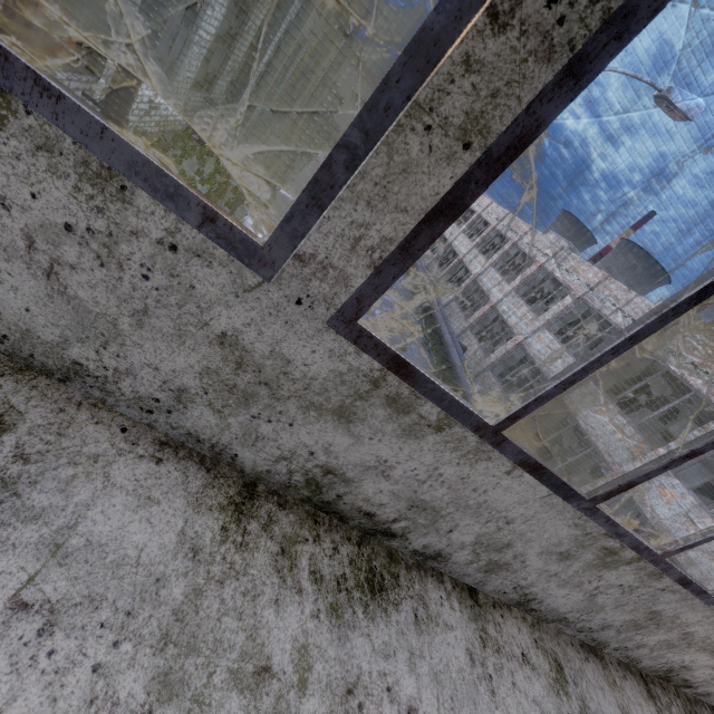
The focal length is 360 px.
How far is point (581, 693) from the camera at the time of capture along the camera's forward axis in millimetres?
2127

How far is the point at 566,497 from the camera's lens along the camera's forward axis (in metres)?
1.61

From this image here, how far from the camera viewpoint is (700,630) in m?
2.40

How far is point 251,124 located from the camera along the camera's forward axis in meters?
27.9

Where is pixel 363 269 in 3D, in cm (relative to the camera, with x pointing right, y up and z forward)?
(2, 25, 102)

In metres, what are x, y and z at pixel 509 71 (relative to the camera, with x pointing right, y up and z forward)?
(0.33, 0.62, 0.77)

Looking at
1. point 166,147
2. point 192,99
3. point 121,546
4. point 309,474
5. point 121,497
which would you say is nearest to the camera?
point 121,546

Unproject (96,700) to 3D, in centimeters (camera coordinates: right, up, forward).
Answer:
(-62, -82, 85)

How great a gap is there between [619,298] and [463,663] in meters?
18.5

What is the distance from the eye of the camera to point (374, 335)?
115cm

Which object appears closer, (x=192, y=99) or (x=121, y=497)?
(x=121, y=497)

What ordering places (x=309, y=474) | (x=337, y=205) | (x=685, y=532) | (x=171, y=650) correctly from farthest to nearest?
(x=685, y=532), (x=309, y=474), (x=171, y=650), (x=337, y=205)

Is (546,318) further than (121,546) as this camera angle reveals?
Yes

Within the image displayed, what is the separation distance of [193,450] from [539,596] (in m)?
2.16

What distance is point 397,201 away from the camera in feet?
3.02

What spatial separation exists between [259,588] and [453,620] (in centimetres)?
111

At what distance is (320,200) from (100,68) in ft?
45.1

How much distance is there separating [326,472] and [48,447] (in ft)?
3.11

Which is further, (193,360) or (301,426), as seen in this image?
(301,426)

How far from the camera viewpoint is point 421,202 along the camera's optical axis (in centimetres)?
92

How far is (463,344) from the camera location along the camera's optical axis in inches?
910

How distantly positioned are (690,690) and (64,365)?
517 centimetres

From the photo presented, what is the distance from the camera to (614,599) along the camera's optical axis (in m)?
2.15
